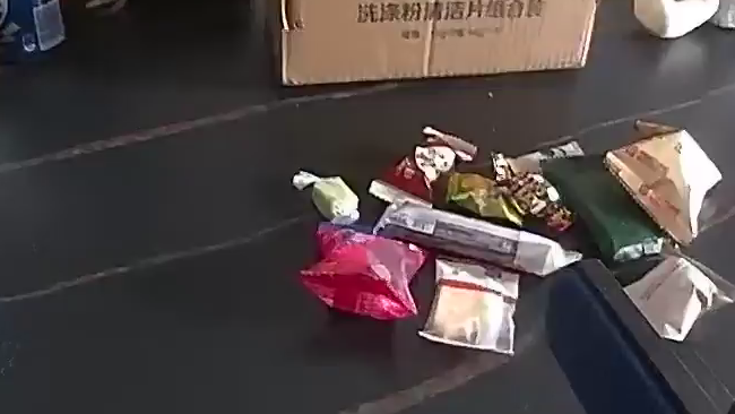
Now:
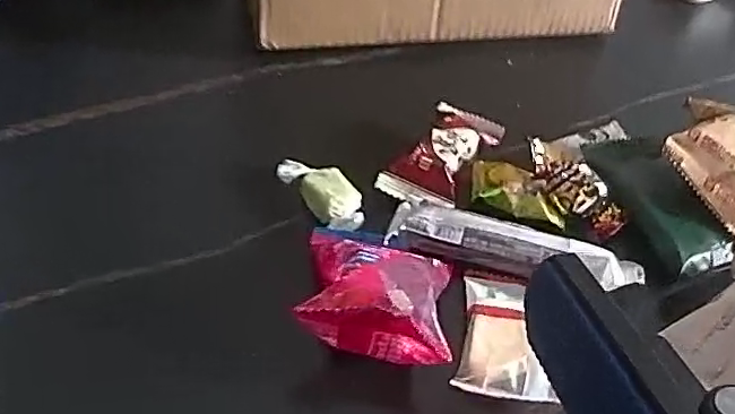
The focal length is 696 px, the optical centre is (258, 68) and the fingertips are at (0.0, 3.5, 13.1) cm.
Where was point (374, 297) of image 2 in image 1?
[360, 266]
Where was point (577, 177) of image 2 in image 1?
[531, 184]
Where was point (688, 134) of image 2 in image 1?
[626, 149]
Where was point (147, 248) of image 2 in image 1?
[188, 237]
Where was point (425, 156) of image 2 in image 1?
[409, 168]
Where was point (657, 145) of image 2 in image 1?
[602, 159]
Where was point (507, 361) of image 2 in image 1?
[463, 320]
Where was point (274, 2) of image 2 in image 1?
[293, 47]
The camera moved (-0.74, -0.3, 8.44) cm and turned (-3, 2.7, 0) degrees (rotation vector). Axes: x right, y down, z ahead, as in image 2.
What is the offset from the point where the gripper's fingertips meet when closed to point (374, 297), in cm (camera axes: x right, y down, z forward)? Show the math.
Match in image 1: (360, 266)
Lens distortion: small
Without the rotation = (360, 266) rotated by (3, -2.7, 0) degrees = (326, 226)
Disparity in y = 226 − 297 = -71 px
Pixels from centre = 226 − 68 = 158 px
Depth = (focal length × move down − pixels from centre × move ahead) ÷ disparity = (696 × (-0.3) − 158 × 8.44) ÷ (-71) = (-208.8 − 1333.52) ÷ (-71) = -1542.32 ÷ (-71) = 21.7 cm
Right of the camera ≈ 3.8 cm
Down from the camera ≈ 7.5 cm
Offset = (right, down, depth) − fingertips = (3.8, 7.5, 21.7) − (0.0, 3.5, 13.1) = (3.8, 4.0, 8.6) cm
Between the fingers? no
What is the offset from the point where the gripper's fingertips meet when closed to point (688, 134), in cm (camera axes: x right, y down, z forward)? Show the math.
Match in image 1: (626, 149)
Lens distortion: too large to triangulate
Estimated depth ≈ 27.3 cm
Right of the camera ≈ 19.6 cm
Down from the camera ≈ 3.0 cm
Offset = (right, down, depth) − fingertips = (19.6, 3.0, 27.3) − (0.0, 3.5, 13.1) = (19.6, -0.5, 14.2) cm
Between the fingers? no
